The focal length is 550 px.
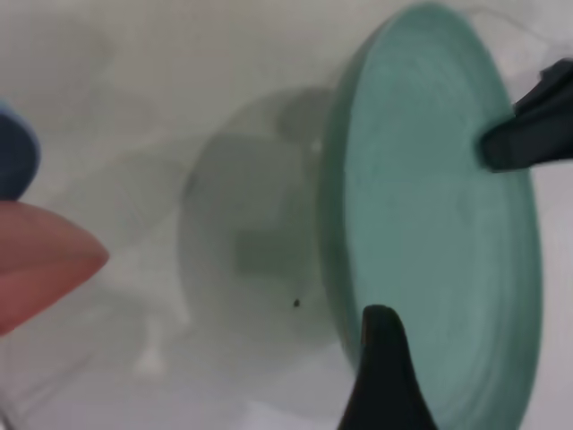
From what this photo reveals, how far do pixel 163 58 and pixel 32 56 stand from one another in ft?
0.212

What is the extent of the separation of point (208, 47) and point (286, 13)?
0.060 metres

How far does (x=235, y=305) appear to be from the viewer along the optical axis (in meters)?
0.297

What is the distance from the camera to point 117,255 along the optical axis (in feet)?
0.899

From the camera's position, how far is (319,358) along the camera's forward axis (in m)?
0.315

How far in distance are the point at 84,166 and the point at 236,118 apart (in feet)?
0.290

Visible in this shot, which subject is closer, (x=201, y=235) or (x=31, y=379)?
(x=31, y=379)

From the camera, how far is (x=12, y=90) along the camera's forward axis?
26.4cm

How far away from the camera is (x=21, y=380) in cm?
24.7

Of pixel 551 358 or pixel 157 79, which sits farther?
pixel 551 358

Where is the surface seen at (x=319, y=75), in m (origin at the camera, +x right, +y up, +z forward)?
(0.017, 0.092, 0.347)

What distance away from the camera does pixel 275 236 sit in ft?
1.034

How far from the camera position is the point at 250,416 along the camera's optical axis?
292 mm

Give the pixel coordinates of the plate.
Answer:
(430, 215)

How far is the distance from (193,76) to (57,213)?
105 millimetres

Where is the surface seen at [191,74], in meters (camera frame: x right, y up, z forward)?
(-0.057, 0.082, 0.307)

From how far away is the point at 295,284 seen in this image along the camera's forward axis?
1.036 feet
